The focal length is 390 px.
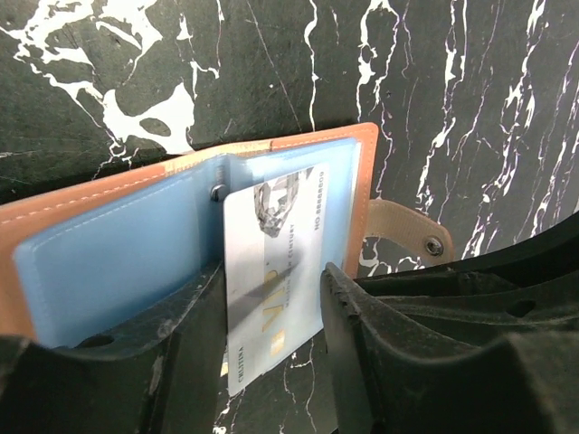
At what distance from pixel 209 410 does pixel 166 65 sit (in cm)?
9.8

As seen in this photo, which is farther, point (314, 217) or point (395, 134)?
point (395, 134)

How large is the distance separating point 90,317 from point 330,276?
7.2 cm

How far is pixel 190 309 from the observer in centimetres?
9.4

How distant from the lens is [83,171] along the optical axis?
10.9 cm

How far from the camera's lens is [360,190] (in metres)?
0.177

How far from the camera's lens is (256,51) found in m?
0.130

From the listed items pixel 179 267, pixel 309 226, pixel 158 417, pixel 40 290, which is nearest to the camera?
pixel 158 417

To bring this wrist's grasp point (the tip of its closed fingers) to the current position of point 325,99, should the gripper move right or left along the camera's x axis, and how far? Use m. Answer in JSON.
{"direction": "right", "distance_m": 0.021}

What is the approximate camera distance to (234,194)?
0.120m

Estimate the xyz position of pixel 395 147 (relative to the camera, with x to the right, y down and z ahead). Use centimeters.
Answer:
(5.4, -3.5, 19.9)

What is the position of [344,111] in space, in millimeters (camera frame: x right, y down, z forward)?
(23, -45, 167)

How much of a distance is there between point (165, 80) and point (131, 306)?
68 mm

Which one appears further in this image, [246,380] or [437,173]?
[437,173]

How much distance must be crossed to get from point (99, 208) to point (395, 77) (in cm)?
14.0

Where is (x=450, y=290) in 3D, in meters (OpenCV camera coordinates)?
(0.070, 0.032, 0.171)

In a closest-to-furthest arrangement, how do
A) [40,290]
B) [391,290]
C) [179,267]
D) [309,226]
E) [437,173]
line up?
[40,290], [179,267], [309,226], [391,290], [437,173]

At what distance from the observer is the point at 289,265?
0.154m

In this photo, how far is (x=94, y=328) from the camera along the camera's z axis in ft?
0.354

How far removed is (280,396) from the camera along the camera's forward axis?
217 millimetres

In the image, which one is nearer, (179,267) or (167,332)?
(167,332)

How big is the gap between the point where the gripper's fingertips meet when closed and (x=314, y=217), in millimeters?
26

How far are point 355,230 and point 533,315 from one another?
8.1 cm

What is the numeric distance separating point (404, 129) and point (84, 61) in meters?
0.149

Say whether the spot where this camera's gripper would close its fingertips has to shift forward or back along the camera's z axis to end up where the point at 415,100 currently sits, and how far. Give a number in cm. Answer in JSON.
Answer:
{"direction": "forward", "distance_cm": 4.7}

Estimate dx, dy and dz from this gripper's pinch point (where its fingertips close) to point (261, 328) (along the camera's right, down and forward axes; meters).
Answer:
(-0.005, 0.026, 0.008)

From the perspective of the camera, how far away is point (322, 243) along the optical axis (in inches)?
6.51
